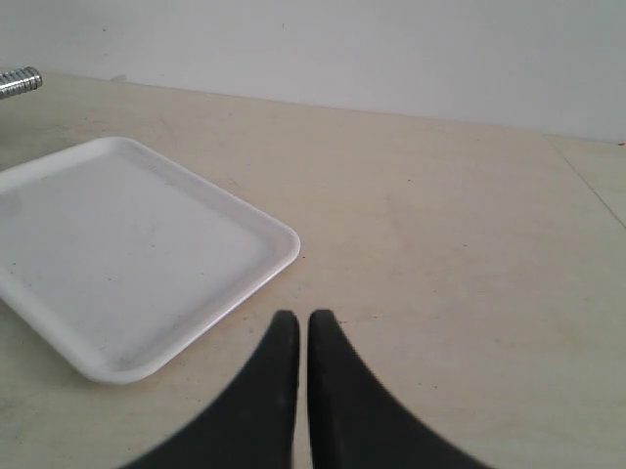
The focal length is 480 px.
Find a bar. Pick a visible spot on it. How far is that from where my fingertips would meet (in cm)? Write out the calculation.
Where the fingertips would meet: at (317, 350), depth ≈ 12.0 cm
Bar: at (20, 80), depth ≈ 49.3 cm
Ahead = object depth − fingertip depth = 49.3 − 12.0 = 37.3 cm
Right of the fingertips ≈ -29.6 cm
Down from the fingertips ≈ -17.0 cm
Straight-line distance = √(ahead² + right² + down²) = √(37.3² + (-29.6)² + (-17.0)²) = 50.6 cm
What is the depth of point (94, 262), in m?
0.37
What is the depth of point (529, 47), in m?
0.61
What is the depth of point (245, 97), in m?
0.68
